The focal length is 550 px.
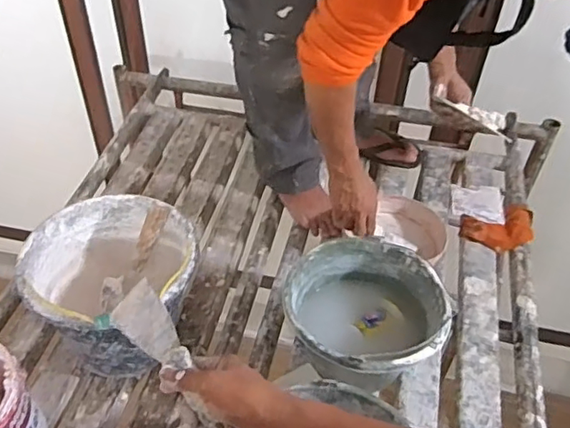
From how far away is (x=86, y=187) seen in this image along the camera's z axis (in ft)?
4.229

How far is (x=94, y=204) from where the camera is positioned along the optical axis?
3.067 ft

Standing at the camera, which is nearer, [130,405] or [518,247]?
[130,405]

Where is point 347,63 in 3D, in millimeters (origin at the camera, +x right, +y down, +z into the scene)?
(88, -218, 817)

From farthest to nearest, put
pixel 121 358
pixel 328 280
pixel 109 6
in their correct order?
1. pixel 109 6
2. pixel 328 280
3. pixel 121 358

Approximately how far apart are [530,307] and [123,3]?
147.3cm

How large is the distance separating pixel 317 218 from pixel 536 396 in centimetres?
51.1

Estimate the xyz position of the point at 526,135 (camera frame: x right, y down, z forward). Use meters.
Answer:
(0.606, -0.199, 1.482)

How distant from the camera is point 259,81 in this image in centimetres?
105.1

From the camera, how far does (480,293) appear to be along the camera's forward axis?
110.0 cm

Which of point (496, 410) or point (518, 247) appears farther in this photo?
point (518, 247)

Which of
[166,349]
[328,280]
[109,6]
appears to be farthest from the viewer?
[109,6]

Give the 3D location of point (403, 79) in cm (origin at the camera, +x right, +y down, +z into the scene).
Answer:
(35.3, -41.0, 174.2)

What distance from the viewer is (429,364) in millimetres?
980

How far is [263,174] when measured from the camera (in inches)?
48.55

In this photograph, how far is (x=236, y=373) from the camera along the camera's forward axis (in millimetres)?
508

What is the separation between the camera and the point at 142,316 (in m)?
0.583

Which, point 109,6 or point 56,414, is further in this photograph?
point 109,6

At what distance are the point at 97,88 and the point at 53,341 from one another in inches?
47.06

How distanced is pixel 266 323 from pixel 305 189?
33.3 cm

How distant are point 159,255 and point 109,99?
1.168 m

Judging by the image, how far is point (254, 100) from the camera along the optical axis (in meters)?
1.088

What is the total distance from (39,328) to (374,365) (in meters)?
0.613
